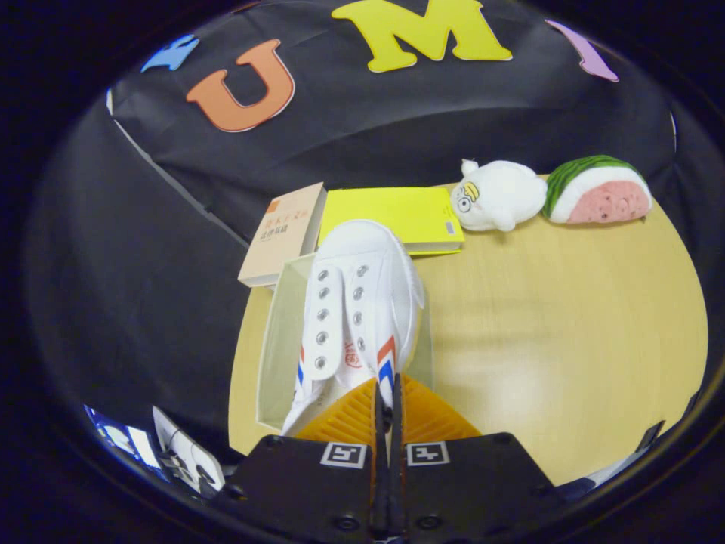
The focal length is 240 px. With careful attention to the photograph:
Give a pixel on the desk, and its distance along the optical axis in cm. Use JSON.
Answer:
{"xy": [563, 341], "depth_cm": 26.4}

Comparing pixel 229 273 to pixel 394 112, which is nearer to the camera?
pixel 394 112

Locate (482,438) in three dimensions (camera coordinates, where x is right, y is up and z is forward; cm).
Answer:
(4.0, -6.8, 5.8)

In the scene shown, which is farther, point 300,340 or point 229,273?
point 229,273

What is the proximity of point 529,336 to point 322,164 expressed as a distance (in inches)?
26.53

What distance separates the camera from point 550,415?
0.685 ft

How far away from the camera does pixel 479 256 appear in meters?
0.42

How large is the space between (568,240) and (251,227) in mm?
967

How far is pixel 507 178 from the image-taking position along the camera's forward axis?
34.9 cm

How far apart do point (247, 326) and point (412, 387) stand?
0.57 m

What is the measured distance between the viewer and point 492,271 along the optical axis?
15.29 inches

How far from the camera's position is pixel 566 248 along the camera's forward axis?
1.111 ft

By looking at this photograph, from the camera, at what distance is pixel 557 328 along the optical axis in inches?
11.04

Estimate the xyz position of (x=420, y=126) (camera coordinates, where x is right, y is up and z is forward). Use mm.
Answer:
(132, 422, 494)

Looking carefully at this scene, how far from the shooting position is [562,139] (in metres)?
0.40

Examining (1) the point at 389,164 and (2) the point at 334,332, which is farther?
(1) the point at 389,164

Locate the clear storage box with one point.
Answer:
[274, 333]

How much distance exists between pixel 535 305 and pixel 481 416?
0.22 m

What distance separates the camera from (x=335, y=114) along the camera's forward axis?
1.572ft
